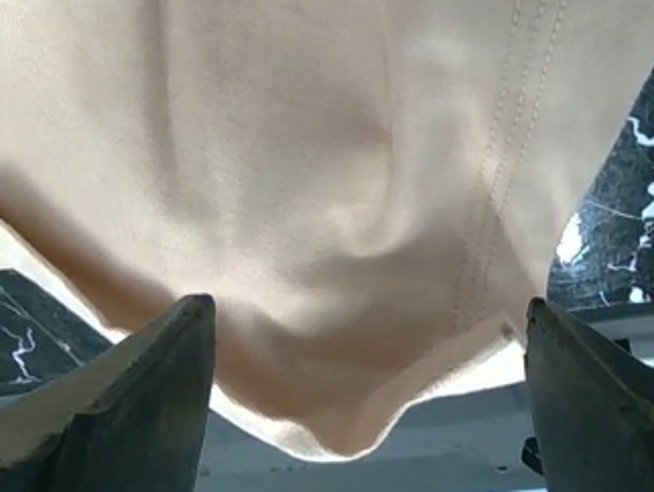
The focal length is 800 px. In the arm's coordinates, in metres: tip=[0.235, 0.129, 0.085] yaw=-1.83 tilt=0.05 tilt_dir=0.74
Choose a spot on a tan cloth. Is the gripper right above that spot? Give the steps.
Tan cloth: pixel (279, 17)
Going straight down, the gripper lands at: (371, 227)
Error right in the image: about -0.018 m
Error up in the image: about 0.036 m
Image right, in the arm's axes = (cos(yaw), sin(yaw)) = (cos(-1.83), sin(-1.83)) = (-0.256, -0.967)
Image up, in the arm's axes = (-sin(yaw), cos(yaw)) = (0.967, -0.256)
Move = error right * image right + error up * image up = -0.018 * (-0.256, -0.967) + 0.036 * (0.967, -0.256) = (0.039, 0.008) m
New position = tip + move = (0.235, 0.129) + (0.039, 0.008) = (0.274, 0.137) m
Distance to move = sqrt(0.039^2 + 0.008^2) = 0.040 m
Lined up (within 0.02 m)? 0.040 >= 0.02, so no
